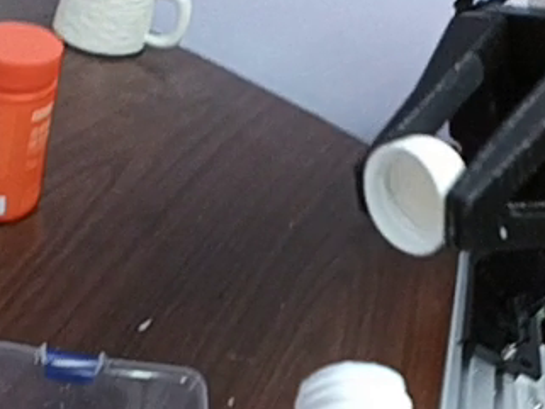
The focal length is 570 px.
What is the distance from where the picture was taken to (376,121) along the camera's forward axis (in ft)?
2.168

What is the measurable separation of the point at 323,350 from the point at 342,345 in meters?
0.015

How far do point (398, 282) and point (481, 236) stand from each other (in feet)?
1.044

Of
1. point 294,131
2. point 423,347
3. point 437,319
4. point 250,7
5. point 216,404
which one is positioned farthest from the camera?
point 250,7

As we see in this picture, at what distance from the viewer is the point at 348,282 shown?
1.331ft

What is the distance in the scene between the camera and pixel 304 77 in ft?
2.190

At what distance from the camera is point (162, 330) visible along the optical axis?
0.311 meters

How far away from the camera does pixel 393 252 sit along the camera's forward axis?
458 mm

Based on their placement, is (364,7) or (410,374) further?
(364,7)

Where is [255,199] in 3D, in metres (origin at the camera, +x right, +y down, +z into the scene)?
(-0.013, -0.004, 0.444)

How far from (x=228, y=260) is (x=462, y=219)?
0.273 metres

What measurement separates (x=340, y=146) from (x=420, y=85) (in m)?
0.424

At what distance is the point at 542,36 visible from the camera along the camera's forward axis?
0.157 metres

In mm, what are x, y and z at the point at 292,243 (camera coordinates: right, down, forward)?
(15, 29, 418)

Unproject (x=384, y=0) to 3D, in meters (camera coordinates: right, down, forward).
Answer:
(0.117, -0.226, 0.597)

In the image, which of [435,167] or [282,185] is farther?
[282,185]

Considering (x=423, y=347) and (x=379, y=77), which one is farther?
(x=379, y=77)

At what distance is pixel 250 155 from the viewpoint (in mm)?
496

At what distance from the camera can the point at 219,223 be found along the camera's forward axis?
40.7 cm

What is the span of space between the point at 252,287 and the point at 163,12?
45.0 cm

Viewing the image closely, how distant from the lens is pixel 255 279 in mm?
372

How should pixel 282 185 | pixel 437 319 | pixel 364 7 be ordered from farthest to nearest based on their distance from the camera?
pixel 364 7 > pixel 282 185 > pixel 437 319

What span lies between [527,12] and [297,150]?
0.380m
